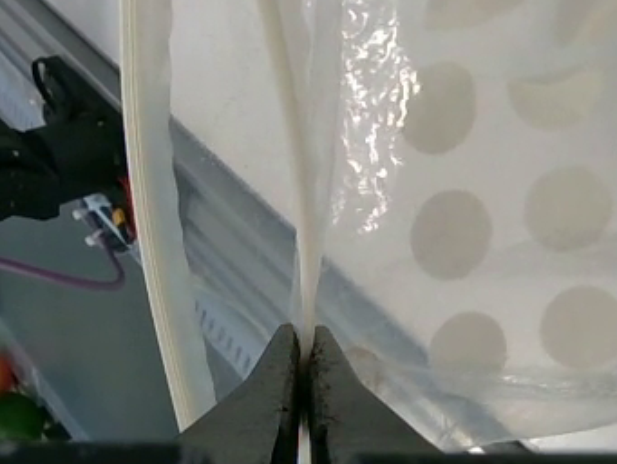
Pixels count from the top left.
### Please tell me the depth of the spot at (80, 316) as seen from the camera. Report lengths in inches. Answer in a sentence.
Relative to the camera, the spot at (80, 316) sits at a depth of 29.2 in.

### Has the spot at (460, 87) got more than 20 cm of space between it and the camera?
Yes.

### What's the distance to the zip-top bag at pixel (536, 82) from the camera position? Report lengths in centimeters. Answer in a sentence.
The zip-top bag at pixel (536, 82) sits 31.1 cm from the camera.

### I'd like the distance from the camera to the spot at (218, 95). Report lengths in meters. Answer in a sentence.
The distance from the camera to the spot at (218, 95) is 0.468 m.

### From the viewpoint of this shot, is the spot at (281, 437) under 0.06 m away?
No.

